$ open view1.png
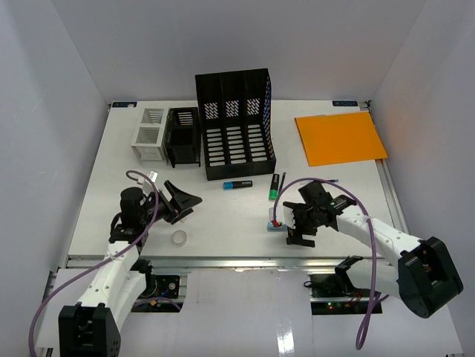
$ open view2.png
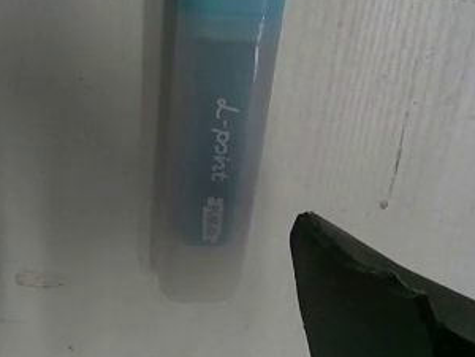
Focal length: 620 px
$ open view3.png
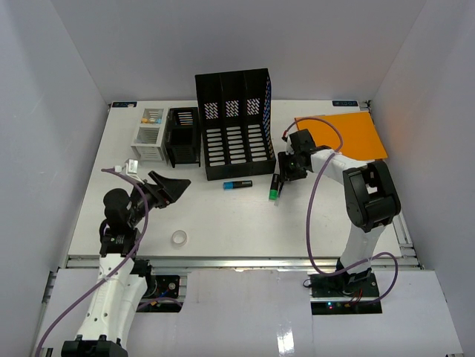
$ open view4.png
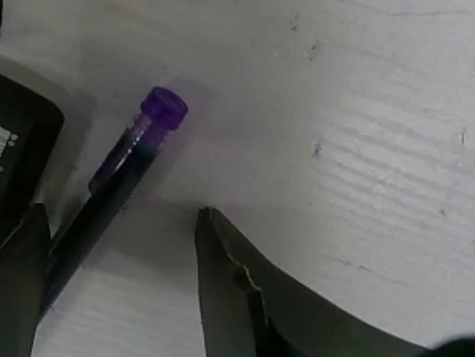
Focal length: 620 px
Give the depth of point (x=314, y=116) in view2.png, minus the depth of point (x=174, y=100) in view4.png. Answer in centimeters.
3.2 centimeters.
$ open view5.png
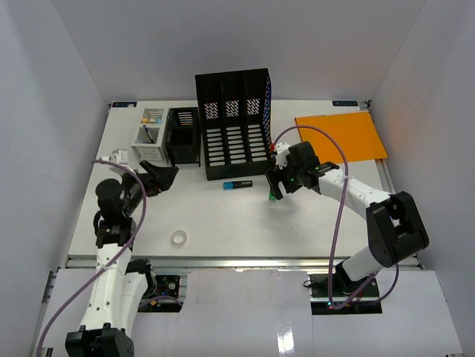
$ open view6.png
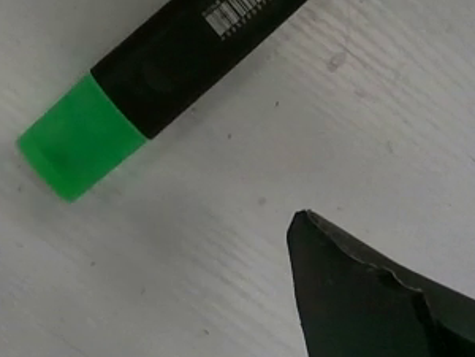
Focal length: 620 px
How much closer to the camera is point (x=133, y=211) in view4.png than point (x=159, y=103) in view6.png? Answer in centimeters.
2.6 centimeters.
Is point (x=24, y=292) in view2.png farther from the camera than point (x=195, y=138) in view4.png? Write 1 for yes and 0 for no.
1
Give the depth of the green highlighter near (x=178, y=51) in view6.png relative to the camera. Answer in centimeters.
Approximately 17.3 centimeters.
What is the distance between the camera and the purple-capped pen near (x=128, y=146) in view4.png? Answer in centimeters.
Approximately 13.8 centimeters.
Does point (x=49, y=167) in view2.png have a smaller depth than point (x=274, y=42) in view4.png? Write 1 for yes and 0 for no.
0
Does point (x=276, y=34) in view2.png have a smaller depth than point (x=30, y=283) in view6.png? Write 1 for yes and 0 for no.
1
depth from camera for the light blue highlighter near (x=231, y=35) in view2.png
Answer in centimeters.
Approximately 14.1 centimeters.
